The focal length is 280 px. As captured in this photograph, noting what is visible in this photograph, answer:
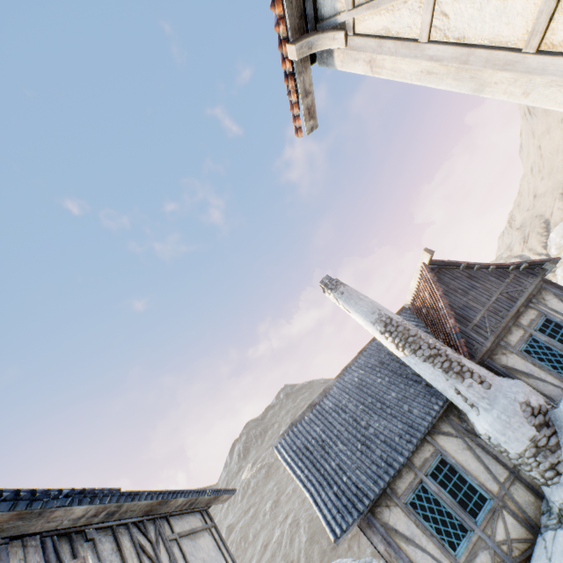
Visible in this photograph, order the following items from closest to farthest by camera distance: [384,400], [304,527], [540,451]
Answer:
[540,451] → [384,400] → [304,527]

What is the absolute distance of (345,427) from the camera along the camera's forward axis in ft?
29.2

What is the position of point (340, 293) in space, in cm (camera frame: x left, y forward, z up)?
(-201, 951, -40)

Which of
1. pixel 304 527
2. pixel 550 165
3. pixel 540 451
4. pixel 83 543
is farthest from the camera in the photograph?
pixel 550 165

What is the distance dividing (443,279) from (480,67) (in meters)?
8.08

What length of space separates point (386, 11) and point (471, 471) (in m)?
9.38

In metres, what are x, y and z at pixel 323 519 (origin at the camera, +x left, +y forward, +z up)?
(-1.03, 6.93, -5.85)

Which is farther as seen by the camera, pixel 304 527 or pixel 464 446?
pixel 304 527

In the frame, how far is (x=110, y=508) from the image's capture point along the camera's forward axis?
417 cm

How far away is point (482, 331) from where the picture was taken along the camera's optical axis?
8250mm

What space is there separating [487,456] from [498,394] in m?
1.80

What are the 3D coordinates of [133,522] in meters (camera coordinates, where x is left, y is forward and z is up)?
(2.63, 5.00, -4.28)

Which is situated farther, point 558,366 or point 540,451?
point 558,366

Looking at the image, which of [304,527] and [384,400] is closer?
[384,400]

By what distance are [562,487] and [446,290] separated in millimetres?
5219

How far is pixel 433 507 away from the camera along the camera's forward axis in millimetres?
6820

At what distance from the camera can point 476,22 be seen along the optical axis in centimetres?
235

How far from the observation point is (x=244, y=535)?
166 ft

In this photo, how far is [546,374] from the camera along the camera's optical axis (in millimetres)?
7484

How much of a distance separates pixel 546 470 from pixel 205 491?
7636 mm

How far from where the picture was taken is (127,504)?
4.47 metres

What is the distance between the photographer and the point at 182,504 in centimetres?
618

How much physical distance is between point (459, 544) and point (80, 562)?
7.60 meters
